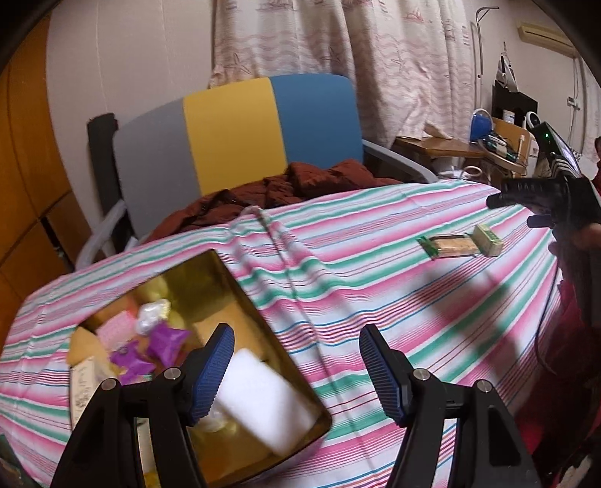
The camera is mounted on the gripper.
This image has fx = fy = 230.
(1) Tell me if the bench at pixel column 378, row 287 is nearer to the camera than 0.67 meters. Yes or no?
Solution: yes
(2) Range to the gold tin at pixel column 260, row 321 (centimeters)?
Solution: Approximately 22.0 centimeters.
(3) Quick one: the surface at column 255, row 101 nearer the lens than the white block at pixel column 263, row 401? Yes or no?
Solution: no
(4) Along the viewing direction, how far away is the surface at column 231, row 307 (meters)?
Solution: About 0.248 meters from the camera.
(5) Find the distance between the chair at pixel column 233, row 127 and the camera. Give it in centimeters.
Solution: The chair at pixel column 233, row 127 sits about 84.3 centimeters away.
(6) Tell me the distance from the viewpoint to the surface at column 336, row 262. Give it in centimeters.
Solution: Looks like 35.4 centimeters.
